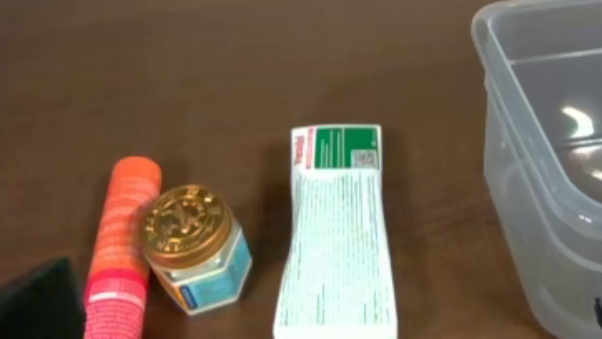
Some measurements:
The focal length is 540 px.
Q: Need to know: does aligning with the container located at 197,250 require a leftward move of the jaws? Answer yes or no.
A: Yes
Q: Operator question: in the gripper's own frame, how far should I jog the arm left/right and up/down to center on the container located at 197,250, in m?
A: Left: 0.064 m; down: 0.089 m
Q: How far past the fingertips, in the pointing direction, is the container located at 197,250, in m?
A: About 0.107 m
